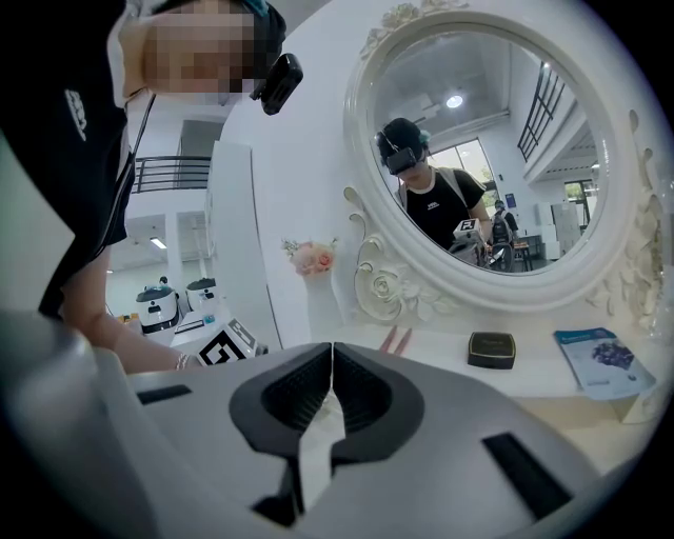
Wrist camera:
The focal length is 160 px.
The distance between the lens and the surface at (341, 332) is 14 in.
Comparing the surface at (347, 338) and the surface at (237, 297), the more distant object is the surface at (237, 297).
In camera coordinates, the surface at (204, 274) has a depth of 141 in.
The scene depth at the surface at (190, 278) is 127 in.
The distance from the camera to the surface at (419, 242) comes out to 10 in.
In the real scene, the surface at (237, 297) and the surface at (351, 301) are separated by 28 in, point to point.
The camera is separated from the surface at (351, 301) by 16 in.
